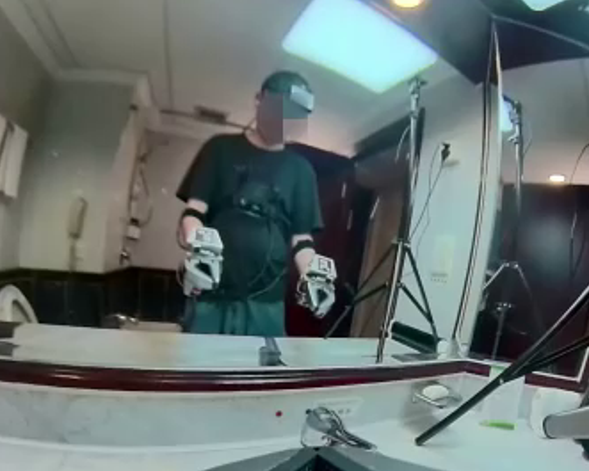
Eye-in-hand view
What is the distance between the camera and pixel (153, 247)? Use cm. 205.6 cm
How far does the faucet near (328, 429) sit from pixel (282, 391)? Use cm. 11.2 cm
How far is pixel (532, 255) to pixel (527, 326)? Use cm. 23.5 cm
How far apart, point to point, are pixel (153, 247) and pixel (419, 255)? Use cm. 191.4 cm
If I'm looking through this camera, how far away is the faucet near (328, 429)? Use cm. 26.3 cm
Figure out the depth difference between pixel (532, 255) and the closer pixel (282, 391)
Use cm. 33.9 cm
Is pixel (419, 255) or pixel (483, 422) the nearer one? pixel (483, 422)
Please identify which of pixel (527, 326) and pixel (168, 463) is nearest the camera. pixel (168, 463)
